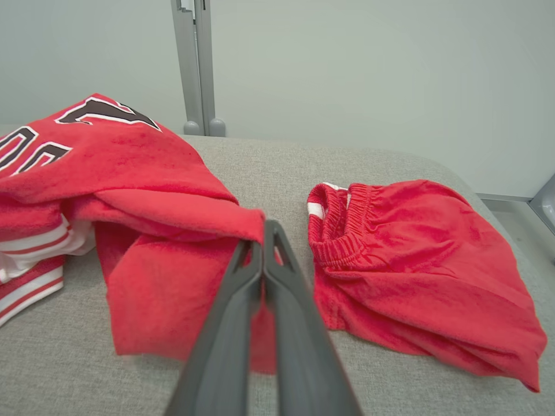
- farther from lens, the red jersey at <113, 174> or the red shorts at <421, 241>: red shorts
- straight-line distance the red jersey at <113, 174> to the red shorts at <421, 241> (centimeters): 21.8
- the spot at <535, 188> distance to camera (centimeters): 81.5
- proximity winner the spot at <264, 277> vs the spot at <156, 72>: spot at <264, 277>
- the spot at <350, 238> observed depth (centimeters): 19.4
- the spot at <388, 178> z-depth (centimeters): 36.0
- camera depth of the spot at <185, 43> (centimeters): 55.1
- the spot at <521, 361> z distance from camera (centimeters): 16.8
